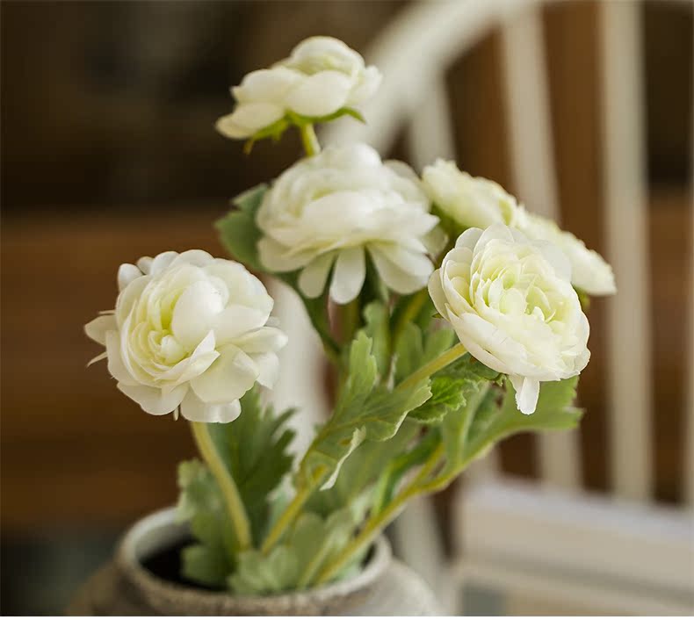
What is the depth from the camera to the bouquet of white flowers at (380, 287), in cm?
61.4
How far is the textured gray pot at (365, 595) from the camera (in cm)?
66.3
